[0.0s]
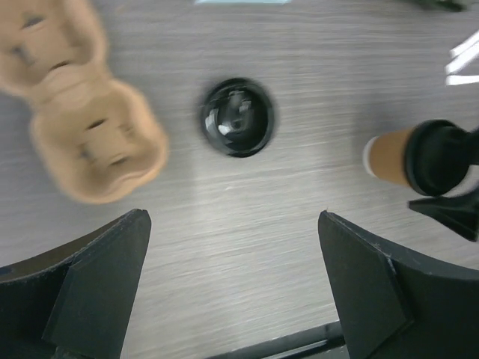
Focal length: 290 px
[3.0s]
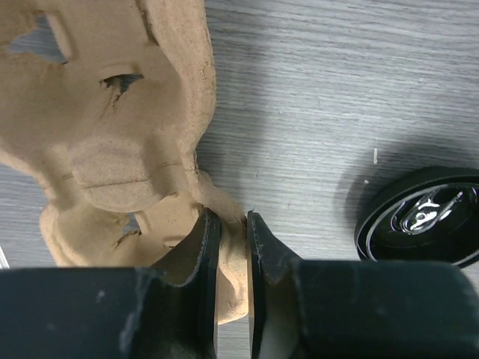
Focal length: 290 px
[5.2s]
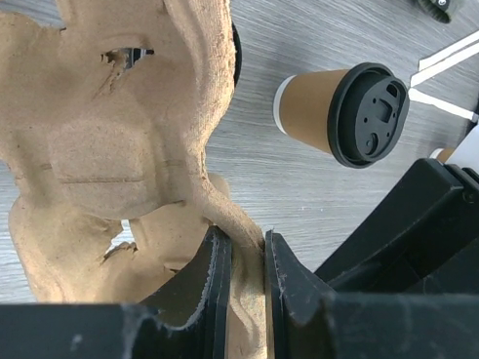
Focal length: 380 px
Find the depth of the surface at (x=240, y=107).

35.1 centimeters

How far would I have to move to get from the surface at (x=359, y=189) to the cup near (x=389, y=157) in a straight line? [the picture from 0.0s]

7.4 centimeters

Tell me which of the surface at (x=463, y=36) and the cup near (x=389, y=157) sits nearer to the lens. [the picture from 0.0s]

the cup near (x=389, y=157)

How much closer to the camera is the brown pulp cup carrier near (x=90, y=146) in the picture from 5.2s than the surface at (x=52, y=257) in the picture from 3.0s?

9.3 centimeters

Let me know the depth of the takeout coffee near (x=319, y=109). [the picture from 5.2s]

31.2 centimeters

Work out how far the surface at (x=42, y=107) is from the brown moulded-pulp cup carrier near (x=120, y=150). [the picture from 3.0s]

4.4 centimeters

